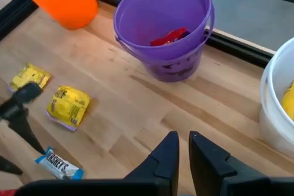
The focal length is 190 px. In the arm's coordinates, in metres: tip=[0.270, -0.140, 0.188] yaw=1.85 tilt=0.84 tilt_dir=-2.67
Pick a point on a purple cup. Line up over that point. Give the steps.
Purple cup: pixel (164, 35)
Where the gripper would land: (203, 177)
Error right in the picture ≈ -0.055 m
Error up in the picture ≈ 0.266 m
Picture right, in the arm's axes = (cos(yaw), sin(yaw)) = (cos(1.85), sin(1.85)) = (-0.276, 0.961)
Picture up, in the arm's axes = (-sin(yaw), cos(yaw)) = (-0.961, -0.276)
Move = error right · picture right + error up · picture up = -0.055 · (-0.276, 0.961) + 0.266 · (-0.961, -0.276) = (-0.240, -0.126) m
Target = tip + move = (0.270, -0.140) + (-0.240, -0.126) = (0.030, -0.266) m
Length of the move = √((-0.240)² + (-0.126)²) = 0.271 m
Lined up already (within 0.02 m)? 0.271 ≥ 0.02, so no
